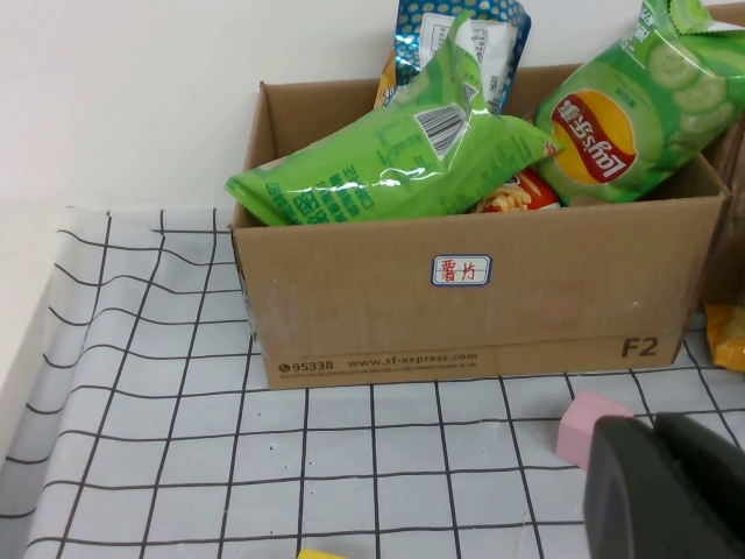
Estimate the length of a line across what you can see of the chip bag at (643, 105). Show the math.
Real span ≈ 8.9 cm
Endpoints: (597, 58), (694, 156)
Span in pixels = sqrt((694 - 597)^2 + (156 - 58)^2) = 138 px
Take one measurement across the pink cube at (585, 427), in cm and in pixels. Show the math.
Real span ≈ 4.9 cm
Endpoints: (561, 457), (609, 400)
Span in pixels = sqrt((609 - 561)^2 + (457 - 400)^2) = 75 px
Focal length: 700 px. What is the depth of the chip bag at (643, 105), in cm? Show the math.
Distance = focal length * real span / span in pixels = 700 * 8.9 / 138 = 45.1 cm
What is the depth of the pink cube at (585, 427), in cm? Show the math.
Distance = focal length * real span / span in pixels = 700 * 4.9 / 75 = 45.7 cm
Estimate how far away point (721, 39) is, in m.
0.428
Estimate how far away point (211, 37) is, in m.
0.585
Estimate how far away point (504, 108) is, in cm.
59.8
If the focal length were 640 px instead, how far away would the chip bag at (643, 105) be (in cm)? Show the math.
Distance = focal length * real span / span in pixels = 640 * 8.9 / 138 = 41.3 cm
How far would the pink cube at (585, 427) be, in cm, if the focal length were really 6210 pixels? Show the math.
Distance = focal length * real span / span in pixels = 6210 * 4.9 / 75 = 405.7 cm
